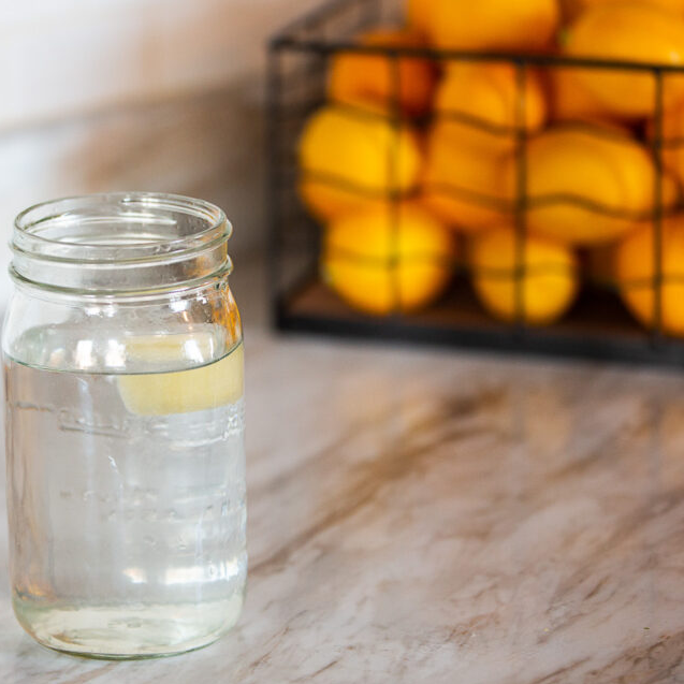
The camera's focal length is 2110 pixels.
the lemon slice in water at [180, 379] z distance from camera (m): 0.818
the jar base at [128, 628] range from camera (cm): 82.9
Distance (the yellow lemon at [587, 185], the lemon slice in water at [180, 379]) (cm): 39.6
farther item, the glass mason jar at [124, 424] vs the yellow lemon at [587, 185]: yellow lemon
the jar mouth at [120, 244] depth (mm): 864
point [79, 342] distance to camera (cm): 82.4
